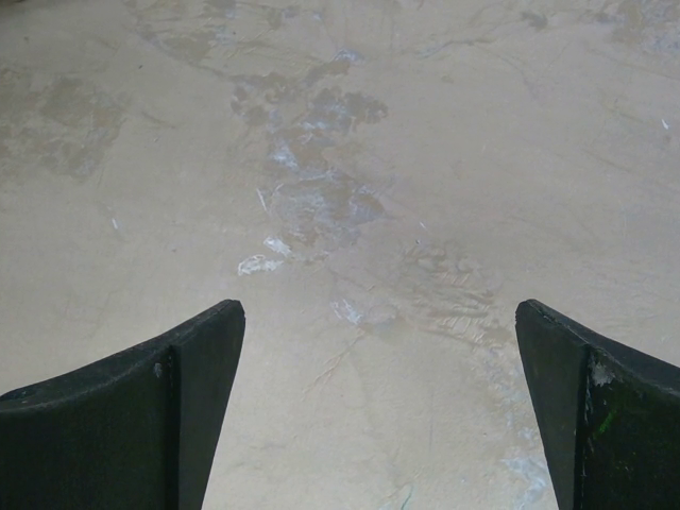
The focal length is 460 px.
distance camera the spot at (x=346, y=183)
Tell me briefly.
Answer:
Close to 35.2 cm.
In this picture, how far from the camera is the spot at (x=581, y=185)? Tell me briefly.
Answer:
Around 32.9 cm.
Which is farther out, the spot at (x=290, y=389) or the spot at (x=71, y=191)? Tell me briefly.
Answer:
The spot at (x=71, y=191) is further away.
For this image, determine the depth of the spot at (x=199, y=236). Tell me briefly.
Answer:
I'd estimate 35.6 cm.
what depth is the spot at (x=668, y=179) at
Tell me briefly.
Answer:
Roughly 32.2 cm from the viewpoint.
